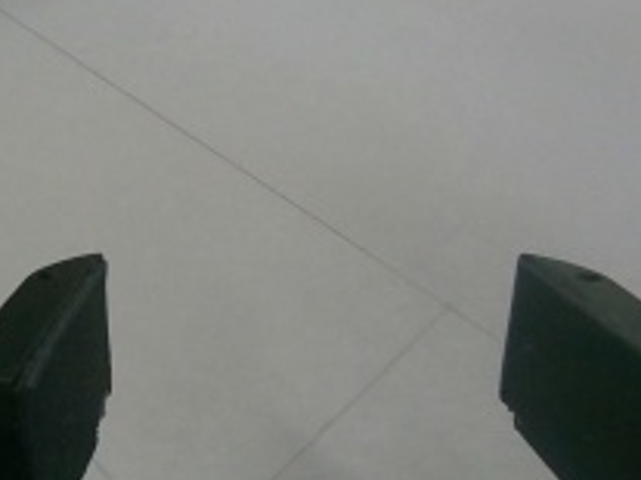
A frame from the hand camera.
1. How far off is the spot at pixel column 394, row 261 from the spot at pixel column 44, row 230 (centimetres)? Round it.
11cm.
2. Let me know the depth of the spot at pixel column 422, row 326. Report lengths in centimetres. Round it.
18cm.
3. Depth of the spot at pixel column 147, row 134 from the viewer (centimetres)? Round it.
23cm.
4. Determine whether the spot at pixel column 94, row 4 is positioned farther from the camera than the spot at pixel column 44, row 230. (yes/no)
Yes.
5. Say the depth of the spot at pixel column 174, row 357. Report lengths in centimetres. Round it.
17cm.
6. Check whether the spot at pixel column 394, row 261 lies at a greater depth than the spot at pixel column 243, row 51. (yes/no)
No.
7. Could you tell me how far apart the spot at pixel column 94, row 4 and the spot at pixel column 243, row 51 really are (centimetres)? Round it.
8cm.
